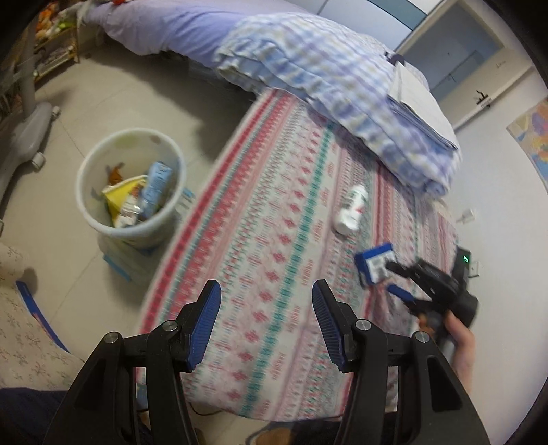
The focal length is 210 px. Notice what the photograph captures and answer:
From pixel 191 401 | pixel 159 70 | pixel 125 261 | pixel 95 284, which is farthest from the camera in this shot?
pixel 159 70

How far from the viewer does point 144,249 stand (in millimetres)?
387

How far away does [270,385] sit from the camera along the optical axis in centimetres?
22.3

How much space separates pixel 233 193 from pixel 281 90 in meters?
0.28

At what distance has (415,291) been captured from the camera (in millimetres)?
364

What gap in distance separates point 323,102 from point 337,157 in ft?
0.42

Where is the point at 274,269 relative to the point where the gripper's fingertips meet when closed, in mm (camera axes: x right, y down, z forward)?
(9, 17, 151)

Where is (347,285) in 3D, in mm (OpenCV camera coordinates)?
(129, 89, 315)

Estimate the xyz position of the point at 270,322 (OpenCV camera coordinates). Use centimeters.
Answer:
(0.3, 11.9, 25.4)

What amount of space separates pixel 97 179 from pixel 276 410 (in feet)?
1.53

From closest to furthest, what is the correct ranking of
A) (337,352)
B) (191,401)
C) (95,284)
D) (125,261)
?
(337,352) → (191,401) → (125,261) → (95,284)

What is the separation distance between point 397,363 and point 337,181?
36.5cm

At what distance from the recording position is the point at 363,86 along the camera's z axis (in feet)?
1.15

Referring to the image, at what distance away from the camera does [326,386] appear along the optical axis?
24.5 centimetres

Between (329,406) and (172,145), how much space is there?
490 mm

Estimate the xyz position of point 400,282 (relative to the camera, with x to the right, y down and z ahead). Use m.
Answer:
(0.270, 0.106, 0.360)

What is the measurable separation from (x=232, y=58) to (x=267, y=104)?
199mm

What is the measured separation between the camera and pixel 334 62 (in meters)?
0.35

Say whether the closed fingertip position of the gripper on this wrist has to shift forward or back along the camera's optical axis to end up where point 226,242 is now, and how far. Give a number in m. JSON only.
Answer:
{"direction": "forward", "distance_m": 0.139}

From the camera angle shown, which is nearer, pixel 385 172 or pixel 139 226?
pixel 139 226

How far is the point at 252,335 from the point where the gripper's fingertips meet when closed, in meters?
0.15

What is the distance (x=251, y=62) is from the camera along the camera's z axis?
392mm

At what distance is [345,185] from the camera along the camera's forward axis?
1.280ft

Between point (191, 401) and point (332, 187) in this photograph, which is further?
point (332, 187)

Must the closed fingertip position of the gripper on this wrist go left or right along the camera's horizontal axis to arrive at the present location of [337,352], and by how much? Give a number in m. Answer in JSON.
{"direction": "right", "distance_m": 0.028}

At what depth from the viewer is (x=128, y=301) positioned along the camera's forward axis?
444mm
